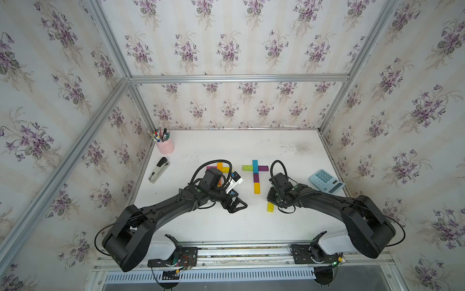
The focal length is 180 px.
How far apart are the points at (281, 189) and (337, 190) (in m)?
0.403
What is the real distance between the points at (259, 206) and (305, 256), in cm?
27.7
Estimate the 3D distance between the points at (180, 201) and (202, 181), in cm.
13.8
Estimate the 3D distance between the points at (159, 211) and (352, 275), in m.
0.795
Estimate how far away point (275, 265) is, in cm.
73.6
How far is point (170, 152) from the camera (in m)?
1.110
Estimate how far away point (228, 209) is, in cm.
72.0
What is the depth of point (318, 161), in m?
1.072
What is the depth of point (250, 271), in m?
0.719
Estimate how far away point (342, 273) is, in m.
0.715
